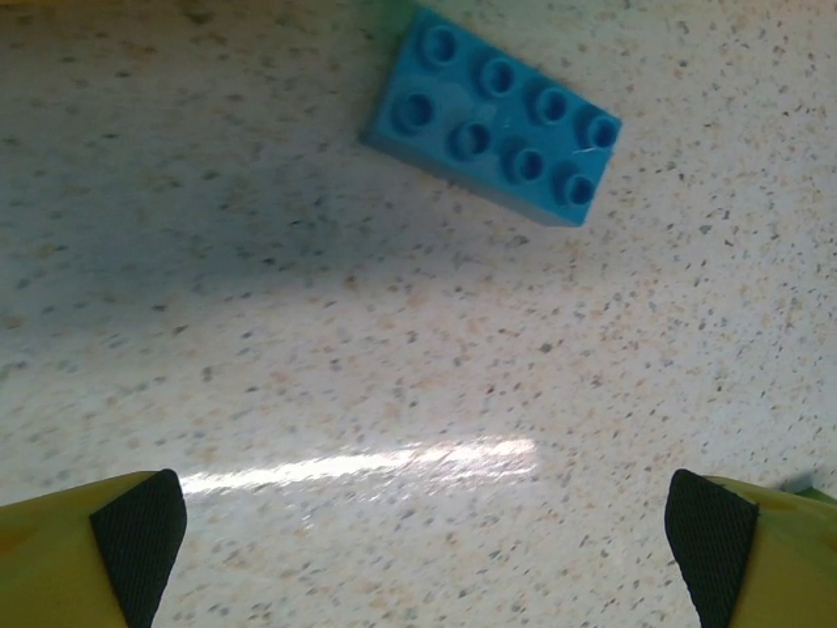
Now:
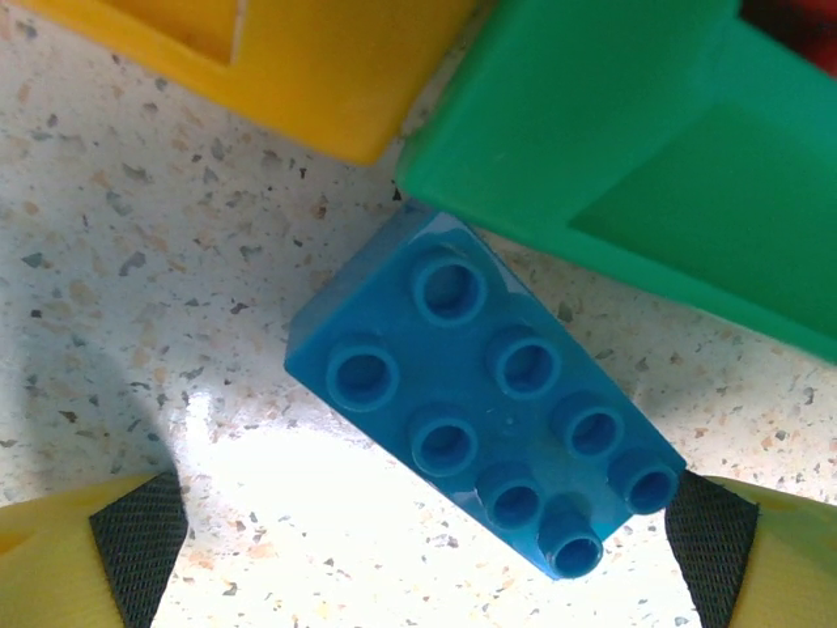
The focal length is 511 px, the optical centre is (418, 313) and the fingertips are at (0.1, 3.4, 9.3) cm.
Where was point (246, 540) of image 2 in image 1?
[404, 298]
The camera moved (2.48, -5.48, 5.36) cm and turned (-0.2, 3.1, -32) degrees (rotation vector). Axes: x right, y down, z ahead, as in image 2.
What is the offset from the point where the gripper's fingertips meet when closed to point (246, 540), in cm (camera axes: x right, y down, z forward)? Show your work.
Match in image 1: (404, 298)
Lens distortion: small
Corrected for the turn = (404, 298) rotated by (0.2, -3.1, 32) degrees = (388, 284)
Shift in y = 284 - 540 = -256 px
Pixels from centre = 284 - 313 = -29 px
Depth = (focal length * move down - pixels from centre * move ahead) / shift = (511 * (-5.48) - (-29) * 5.36) / (-256) = (-2800.28 - (-155.44)) / (-256) = -2644.84 / (-256) = 10.3 cm
Right of the camera = (x - centre x) * depth / focal length = (246 - 418) * 10.3 / 511 = -3.5 cm
Down from the camera = (y - centre y) * depth / focal length = (540 - 313) * 10.3 / 511 = 4.6 cm
From the fingertips = (right, down, depth) - fingertips = (-3.5, 4.6, 10.3) - (0.1, 3.4, 9.3) = (-3.6, 1.2, 1.0) cm
Between the fingers? maybe
